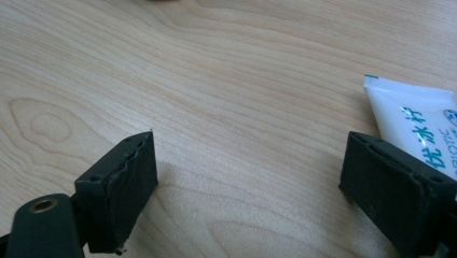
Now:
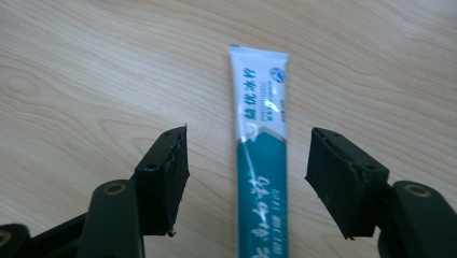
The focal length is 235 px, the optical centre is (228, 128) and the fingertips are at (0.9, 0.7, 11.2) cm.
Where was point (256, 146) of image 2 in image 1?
out of view
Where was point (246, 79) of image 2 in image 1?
[413, 123]
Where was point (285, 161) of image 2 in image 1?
out of view
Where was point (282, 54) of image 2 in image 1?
[446, 91]
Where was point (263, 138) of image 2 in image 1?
out of view
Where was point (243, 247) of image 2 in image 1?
out of view
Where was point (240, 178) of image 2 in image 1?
out of view
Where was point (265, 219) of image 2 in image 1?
out of view
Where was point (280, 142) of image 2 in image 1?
out of view
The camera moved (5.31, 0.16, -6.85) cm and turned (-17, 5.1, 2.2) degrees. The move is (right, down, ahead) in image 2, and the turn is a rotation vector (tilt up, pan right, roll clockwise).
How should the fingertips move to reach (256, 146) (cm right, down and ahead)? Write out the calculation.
Same point in image 1: out of view, so can't triangulate
Depth by eye ≈ 15.2 cm
Right of the camera = (x − centre x) × depth ÷ focal length = (256 − 228) × 15.2 ÷ 235 = 1.8 cm
Down from the camera = (y − centre y) × depth ÷ focal length = (146 − 128) × 15.2 ÷ 235 = 1.2 cm
Offset = (right, down, depth) − fingertips = (1.8, 1.2, 15.2) − (0.9, 0.7, 11.2) = (0.9, 0.5, 4.0) cm
Would closing now pinch that exact spot? no
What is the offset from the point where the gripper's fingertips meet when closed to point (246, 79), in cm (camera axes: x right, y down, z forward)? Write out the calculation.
Same point in image 1: (413, 123)
Lens distortion: small
With the camera's turn undone = (413, 123) rotated by (17, -5.1, -2.2) degrees = (388, 46)
Shift in x = 388 − 246 = 142 px
Pixels from centre = 388 − 228 = 160 px
Depth = (focal length × move right − pixels from centre × move ahead) ÷ shift = (235 × 5.31 − 160 × (-6.85)) ÷ 142 = (1247.85 − (-1096)) ÷ 142 = 2343.85 ÷ 142 = 16.5 cm
Right of the camera = (x − centre x) × depth ÷ focal length = (246 − 228) × 16.5 ÷ 235 = 1.3 cm
Down from the camera = (y − centre y) × depth ÷ focal length = (79 − 128) × 16.5 ÷ 235 = -3.4 cm
Offset = (right, down, depth) − fingertips = (1.3, -3.4, 16.5) − (0.9, 0.7, 11.2) = (0.4, -4.1, 5.3) cm
Would closing now pinch that exact spot? no
